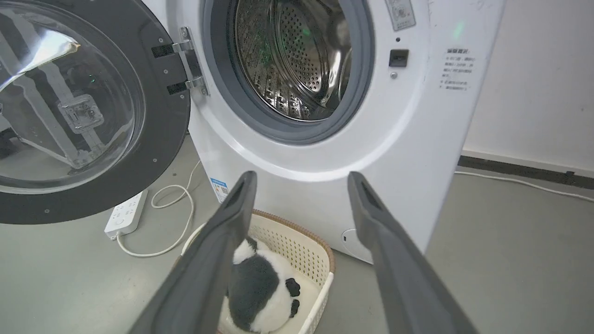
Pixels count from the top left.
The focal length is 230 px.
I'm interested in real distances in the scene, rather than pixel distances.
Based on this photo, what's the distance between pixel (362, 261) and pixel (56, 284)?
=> A string stretched from pixel (362, 261) to pixel (56, 284) would measure 88.2 centimeters.
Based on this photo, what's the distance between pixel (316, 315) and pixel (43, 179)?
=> A string stretched from pixel (316, 315) to pixel (43, 179) would measure 53.7 centimeters.
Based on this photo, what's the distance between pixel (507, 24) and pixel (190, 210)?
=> A string stretched from pixel (507, 24) to pixel (190, 210) would measure 112.0 centimeters.
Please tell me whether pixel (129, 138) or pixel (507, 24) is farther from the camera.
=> Comparing how far pixel (129, 138) and pixel (507, 24) are from the camera, the farther is pixel (507, 24).
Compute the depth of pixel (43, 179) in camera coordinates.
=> The range from the camera to pixel (43, 179) is 39.4 centimeters.
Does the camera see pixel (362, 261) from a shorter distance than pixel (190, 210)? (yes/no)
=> yes
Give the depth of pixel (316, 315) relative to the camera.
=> The camera is separated from pixel (316, 315) by 36.1 centimeters.
